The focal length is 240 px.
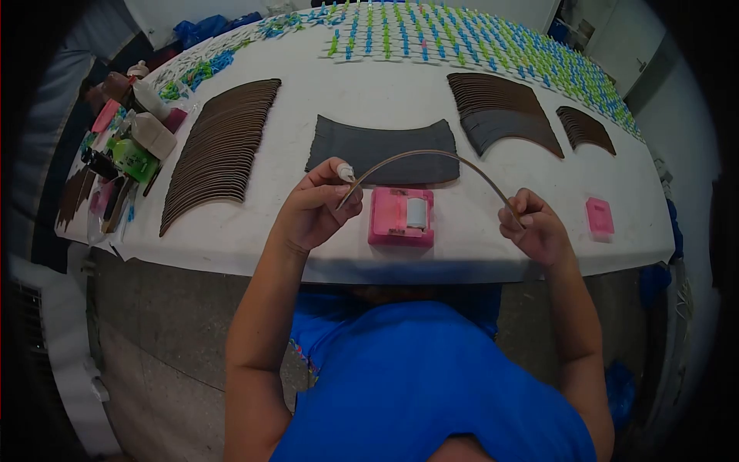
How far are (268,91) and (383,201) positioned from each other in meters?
0.48

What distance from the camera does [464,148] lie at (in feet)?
1.50

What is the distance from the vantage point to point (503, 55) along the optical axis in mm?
565

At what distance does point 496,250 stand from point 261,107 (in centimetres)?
65.1

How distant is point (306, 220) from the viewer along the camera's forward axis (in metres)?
0.29

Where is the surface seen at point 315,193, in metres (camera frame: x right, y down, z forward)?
(-0.063, -0.048, 0.272)

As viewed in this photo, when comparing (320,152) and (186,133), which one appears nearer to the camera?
(320,152)

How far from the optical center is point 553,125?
468 mm

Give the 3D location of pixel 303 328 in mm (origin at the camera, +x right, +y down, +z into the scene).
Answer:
(-148, 214, 491)

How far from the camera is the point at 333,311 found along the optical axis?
54.2cm

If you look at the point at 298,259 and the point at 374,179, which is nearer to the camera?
the point at 298,259

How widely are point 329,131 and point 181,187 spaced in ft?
1.36

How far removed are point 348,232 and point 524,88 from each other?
702mm

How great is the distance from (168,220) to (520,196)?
74.8 centimetres

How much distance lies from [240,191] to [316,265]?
232 mm

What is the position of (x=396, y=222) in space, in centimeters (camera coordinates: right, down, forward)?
(4.7, -1.8, 39.0)

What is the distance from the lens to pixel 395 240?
1.289ft

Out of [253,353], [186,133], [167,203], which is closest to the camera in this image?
[253,353]

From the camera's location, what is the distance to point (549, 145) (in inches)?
17.67

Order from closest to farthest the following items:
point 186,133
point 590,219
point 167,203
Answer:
point 590,219, point 167,203, point 186,133

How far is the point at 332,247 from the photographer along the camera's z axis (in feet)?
1.36

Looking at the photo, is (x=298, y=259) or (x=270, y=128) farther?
(x=270, y=128)

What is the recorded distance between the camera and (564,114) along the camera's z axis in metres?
0.48
